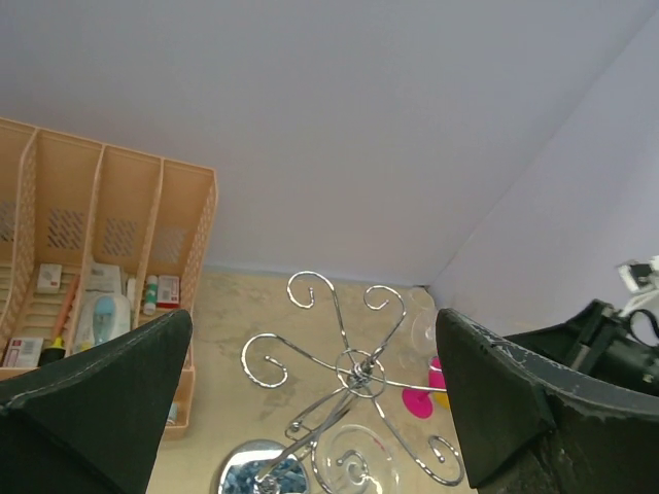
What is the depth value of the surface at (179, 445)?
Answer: Around 581 mm
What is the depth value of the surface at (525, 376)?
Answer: Around 84 mm
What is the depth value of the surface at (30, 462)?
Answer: Around 69 mm
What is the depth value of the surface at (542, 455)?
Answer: Around 75 mm
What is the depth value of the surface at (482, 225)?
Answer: Around 1092 mm
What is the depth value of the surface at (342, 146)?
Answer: Around 795 mm
